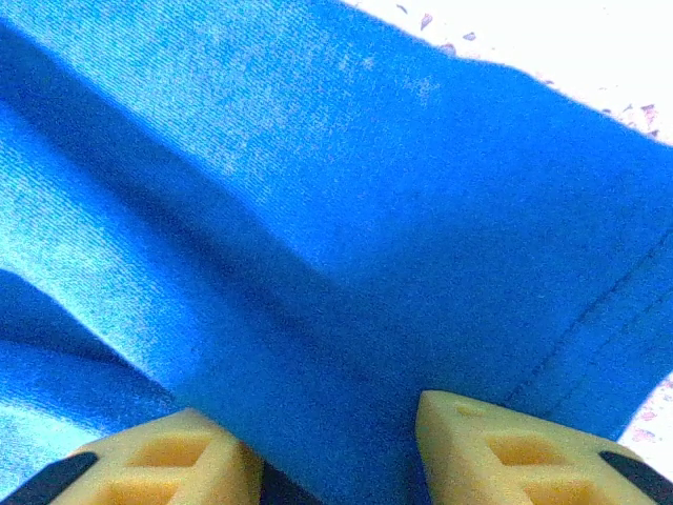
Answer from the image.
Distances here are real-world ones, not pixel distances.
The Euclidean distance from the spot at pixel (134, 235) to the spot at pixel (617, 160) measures 9cm.
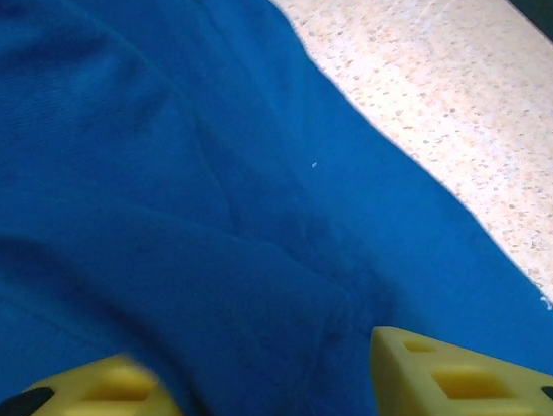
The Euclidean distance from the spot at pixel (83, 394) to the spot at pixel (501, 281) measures 19cm.
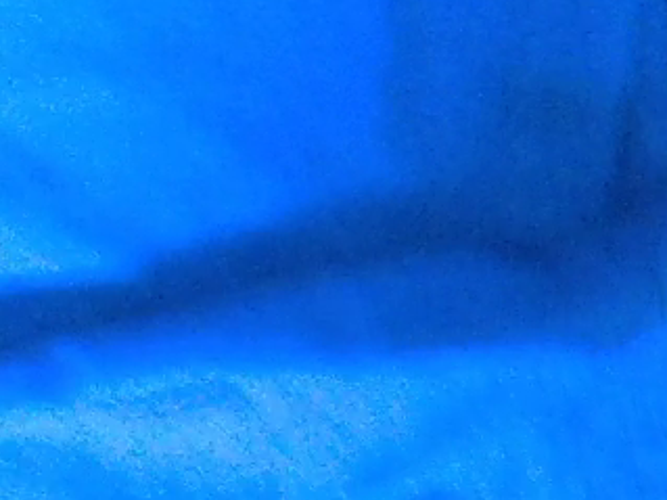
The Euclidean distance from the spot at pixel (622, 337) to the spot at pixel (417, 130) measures 5cm.
